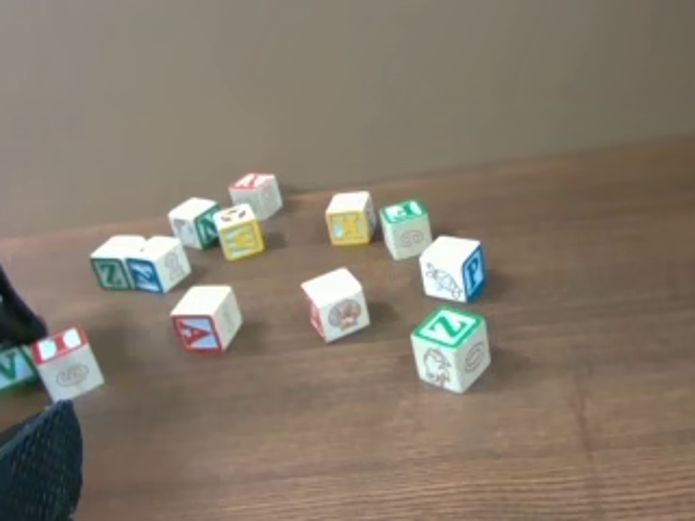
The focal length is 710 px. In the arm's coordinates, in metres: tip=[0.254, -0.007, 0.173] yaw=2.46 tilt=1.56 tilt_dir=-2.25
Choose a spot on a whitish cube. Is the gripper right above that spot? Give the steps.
Whitish cube: at (337, 309)
Going straight down, the gripper lands: below the picture
Gap right in the picture ≈ -0.076 m
Gap up in the picture ≈ 0.283 m
Picture right, in the arm's axes = (cos(yaw), sin(yaw)) = (cos(2.46), sin(2.46)) = (-0.777, 0.630)
Picture up, in the arm's axes = (-sin(yaw), cos(yaw)) = (-0.630, -0.777)
Move = gap right · picture right + gap up · picture up = -0.076 · (-0.777, 0.630) + 0.283 · (-0.630, -0.777) = (-0.119, -0.268) m
Goal = tip + move = (0.254, -0.007) + (-0.119, -0.268) = (0.135, -0.275) m
Length of the move = √((-0.119)² + (-0.268)²) = 0.293 m
Lined up (within 0.02 m)? 0.293 ≥ 0.02, so no
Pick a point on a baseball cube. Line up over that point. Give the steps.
Baseball cube: at (450, 341)
Going straight down, the gripper lands: below the picture
Gap right in the picture ≈ -0.008 m
Gap up in the picture ≈ 0.228 m
Picture right, in the arm's axes = (cos(yaw), sin(yaw)) = (cos(2.46), sin(2.46)) = (-0.777, 0.630)
Picture up, in the arm's axes = (-sin(yaw), cos(yaw)) = (-0.630, -0.777)
Move = gap right · picture right + gap up · picture up = -0.008 · (-0.777, 0.630) + 0.228 · (-0.630, -0.777) = (-0.137, -0.182) m
Goal = tip + move = (0.254, -0.007) + (-0.137, -0.182) = (0.117, -0.189) m
Length of the move = √((-0.137)² + (-0.182)²) = 0.228 m
Lined up before moving (within 0.02 m)? 0.228 ≥ 0.02, so no
